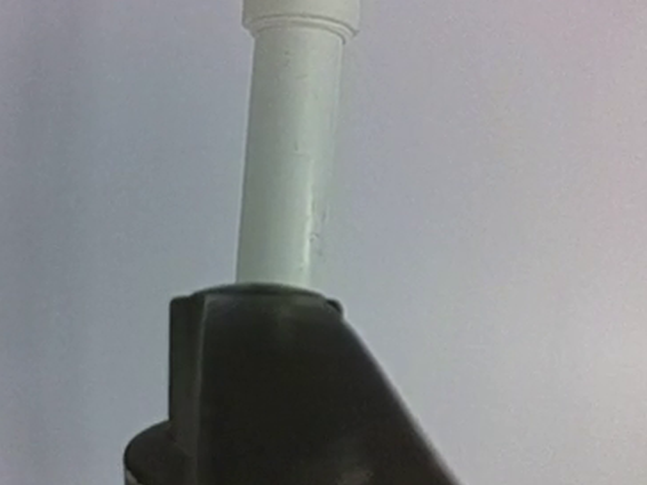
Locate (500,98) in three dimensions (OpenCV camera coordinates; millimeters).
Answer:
(160, -129, 528)

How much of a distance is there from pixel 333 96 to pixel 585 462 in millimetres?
538

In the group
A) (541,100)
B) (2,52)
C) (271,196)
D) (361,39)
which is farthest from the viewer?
(541,100)

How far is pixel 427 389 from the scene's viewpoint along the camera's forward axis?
0.511 metres

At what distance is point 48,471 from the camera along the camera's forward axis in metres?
0.435

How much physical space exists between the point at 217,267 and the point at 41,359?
0.158 metres

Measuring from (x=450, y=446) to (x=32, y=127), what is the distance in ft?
1.452

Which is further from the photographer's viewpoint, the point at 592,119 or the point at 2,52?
the point at 592,119

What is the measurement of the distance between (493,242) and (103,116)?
341 mm

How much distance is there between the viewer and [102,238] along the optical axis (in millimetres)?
447

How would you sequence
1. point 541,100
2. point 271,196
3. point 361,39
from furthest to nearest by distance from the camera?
point 541,100 → point 361,39 → point 271,196

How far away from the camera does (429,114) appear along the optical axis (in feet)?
1.676

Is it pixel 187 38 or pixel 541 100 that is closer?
pixel 187 38

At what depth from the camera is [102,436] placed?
1.463ft

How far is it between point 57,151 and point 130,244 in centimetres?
9.3

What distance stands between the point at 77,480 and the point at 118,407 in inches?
2.89

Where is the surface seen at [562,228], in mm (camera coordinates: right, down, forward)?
(224, -15, 545)

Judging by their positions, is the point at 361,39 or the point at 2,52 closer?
the point at 2,52

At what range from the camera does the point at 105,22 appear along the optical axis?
0.446 m

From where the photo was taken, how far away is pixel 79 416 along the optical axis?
442mm

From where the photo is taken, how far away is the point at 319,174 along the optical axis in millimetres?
167

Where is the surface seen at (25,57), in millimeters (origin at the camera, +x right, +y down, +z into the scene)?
(-231, -150, 431)

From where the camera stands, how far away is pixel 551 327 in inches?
21.39
